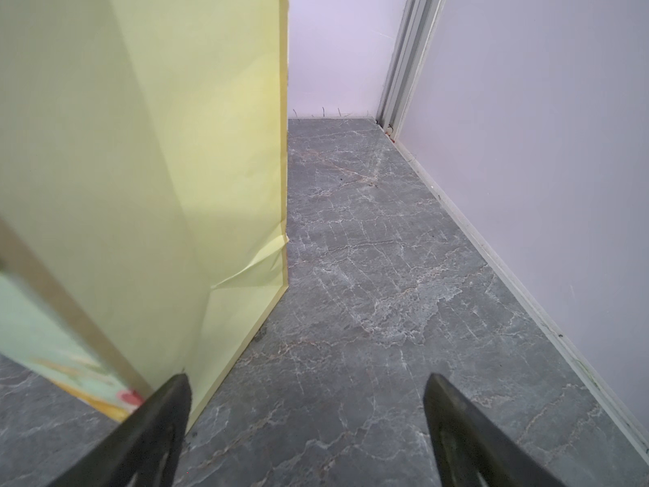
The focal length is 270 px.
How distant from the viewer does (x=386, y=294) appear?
225 mm

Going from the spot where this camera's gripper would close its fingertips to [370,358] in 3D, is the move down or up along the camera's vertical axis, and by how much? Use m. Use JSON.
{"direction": "down", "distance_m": 0.025}

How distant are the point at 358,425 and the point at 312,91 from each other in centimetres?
41.5

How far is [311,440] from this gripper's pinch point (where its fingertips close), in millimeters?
81

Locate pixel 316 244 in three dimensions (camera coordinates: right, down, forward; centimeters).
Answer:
(-0.8, 0.0, 24.9)

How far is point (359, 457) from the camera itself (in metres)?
0.154

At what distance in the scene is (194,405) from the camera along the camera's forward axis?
5.96 inches

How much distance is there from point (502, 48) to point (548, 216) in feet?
0.567

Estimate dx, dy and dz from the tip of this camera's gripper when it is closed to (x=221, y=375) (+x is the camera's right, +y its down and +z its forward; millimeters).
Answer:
(-56, 28, 69)

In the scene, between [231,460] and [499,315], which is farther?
[499,315]

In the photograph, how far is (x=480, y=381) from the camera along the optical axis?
0.630ft

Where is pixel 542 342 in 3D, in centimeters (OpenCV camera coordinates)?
(16.4, 7.0, 22.0)

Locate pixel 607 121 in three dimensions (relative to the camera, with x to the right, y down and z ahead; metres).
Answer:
(0.222, -0.090, 0.228)

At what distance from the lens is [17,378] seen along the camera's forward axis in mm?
146

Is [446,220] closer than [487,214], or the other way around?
[446,220]

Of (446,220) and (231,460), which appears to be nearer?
(231,460)

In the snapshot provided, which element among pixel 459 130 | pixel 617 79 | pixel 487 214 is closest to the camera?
pixel 617 79

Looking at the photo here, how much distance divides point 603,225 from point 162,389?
32.2 centimetres

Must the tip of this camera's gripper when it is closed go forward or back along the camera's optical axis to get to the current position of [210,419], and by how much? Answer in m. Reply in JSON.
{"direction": "forward", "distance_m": 0.057}

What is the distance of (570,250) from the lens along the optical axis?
0.863 ft

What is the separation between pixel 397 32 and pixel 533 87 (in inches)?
8.59

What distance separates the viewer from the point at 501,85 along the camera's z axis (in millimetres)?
305

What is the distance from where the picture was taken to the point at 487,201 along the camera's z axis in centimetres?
33.2

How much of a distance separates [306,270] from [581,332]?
9.87 inches

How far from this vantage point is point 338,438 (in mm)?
158

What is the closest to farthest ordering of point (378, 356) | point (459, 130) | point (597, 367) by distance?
point (378, 356) → point (597, 367) → point (459, 130)

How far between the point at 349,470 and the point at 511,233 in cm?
27.7
